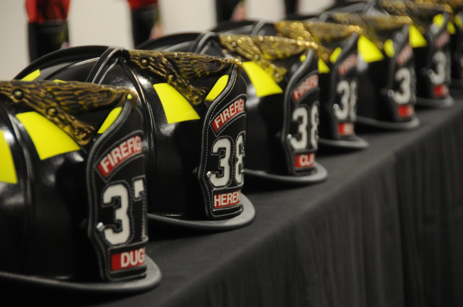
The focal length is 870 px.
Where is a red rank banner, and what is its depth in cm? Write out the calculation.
Pixel: (120, 155)
Endpoints: (99, 170), (141, 138)
Size in the image = √((141 − 99)² + (170 − 138)²) = 53 px
Real size ≈ 5.2 cm
Distance from the camera = focal length × real size / size in the image = 870 × 5.2 / 53 = 85.4 cm
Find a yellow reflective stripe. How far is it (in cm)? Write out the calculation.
Pixel: (46, 135)
Endpoints: (18, 113), (68, 151)
Size in the image = √((68 − 18)² + (151 − 113)²) = 63 px
Real size ≈ 6.0 cm
Distance from the camera = focal length × real size / size in the image = 870 × 6.0 / 63 = 82.9 cm
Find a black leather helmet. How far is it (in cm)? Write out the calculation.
Pixel: (176, 127)
Endpoints: (104, 46), (252, 220)
Size in the image = √((252 − 104)² + (220 − 46)²) = 228 px
Real size ≈ 26.3 cm
Distance from the camera = focal length × real size / size in the image = 870 × 26.3 / 228 = 100.4 cm
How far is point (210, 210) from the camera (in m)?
1.036
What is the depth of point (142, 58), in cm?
99.0
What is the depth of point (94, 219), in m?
0.847
